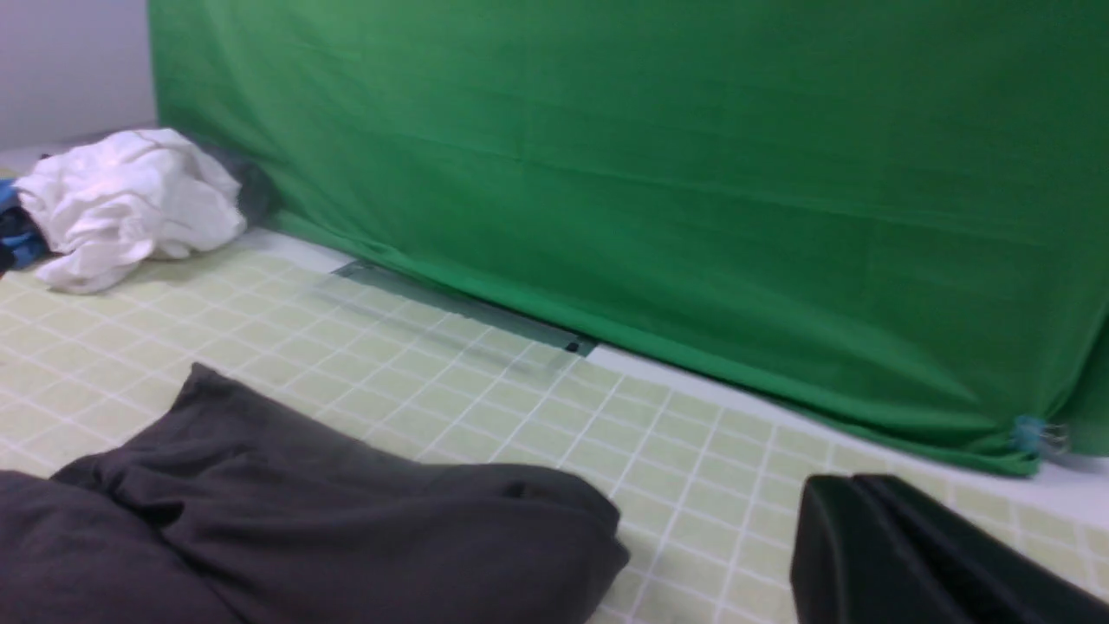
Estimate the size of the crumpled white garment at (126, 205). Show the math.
True span ≈ 19.9 cm
Edges: (43, 234), (226, 171)
Apparent span = √((226 − 43)² + (234 − 171)²) = 194 px
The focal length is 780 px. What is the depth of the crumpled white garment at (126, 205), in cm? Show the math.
Depth = focal length × true span / apparent span = 780 × 19.9 / 194 = 80.0 cm
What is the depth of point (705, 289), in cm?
75.5
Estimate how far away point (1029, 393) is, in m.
0.669
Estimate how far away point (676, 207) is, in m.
0.738
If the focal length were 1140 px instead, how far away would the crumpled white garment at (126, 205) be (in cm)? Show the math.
Depth = focal length × true span / apparent span = 1140 × 19.9 / 194 = 116.9 cm
